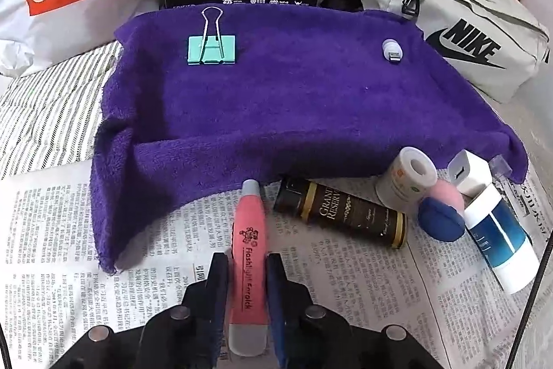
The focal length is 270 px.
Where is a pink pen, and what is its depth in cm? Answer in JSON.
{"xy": [247, 265], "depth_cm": 11.3}
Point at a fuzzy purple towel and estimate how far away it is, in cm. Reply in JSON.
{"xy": [293, 109], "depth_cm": 18.3}
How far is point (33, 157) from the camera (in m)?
0.16
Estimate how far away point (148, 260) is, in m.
0.12
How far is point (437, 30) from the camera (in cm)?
23.1
